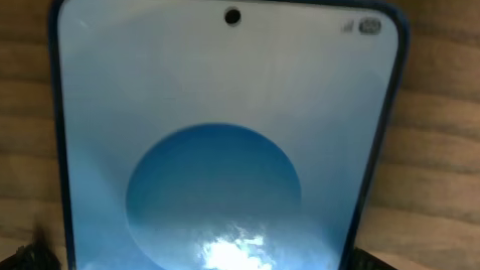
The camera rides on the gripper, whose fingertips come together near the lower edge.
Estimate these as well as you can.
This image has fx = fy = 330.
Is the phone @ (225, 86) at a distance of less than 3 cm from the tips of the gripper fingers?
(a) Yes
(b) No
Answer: (b) No
